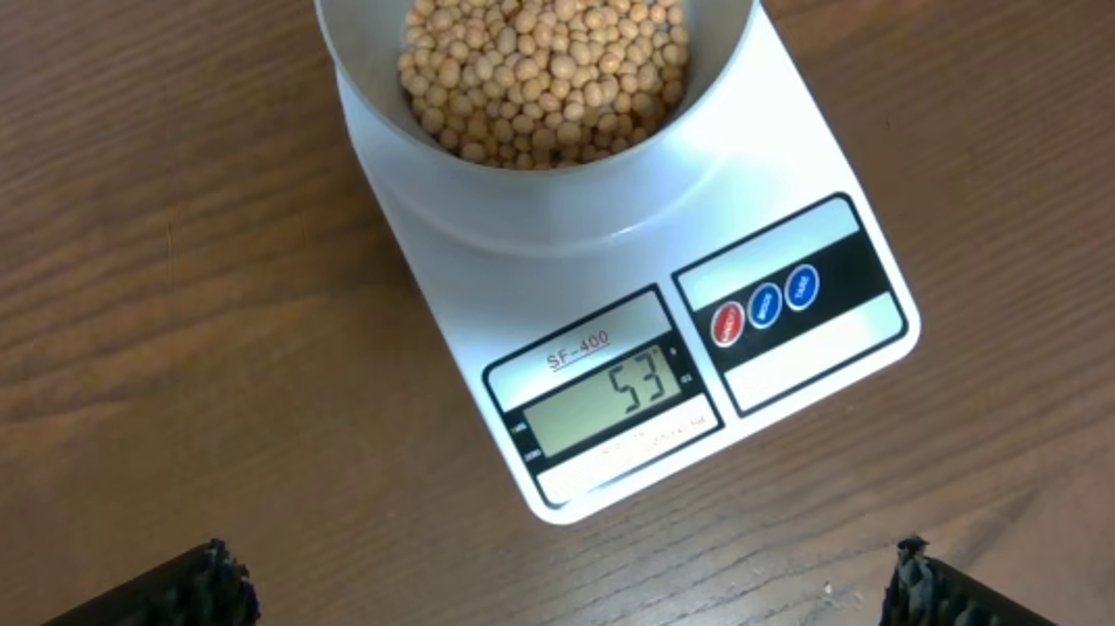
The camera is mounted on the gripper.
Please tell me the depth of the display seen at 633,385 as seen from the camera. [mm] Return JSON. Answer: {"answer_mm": 232}
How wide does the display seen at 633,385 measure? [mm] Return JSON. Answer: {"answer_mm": 18}
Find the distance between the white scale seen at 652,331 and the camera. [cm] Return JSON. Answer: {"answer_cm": 23.2}
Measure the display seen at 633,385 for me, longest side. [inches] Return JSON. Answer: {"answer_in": 2.0}
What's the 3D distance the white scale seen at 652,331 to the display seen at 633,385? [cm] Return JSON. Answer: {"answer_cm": 2.0}
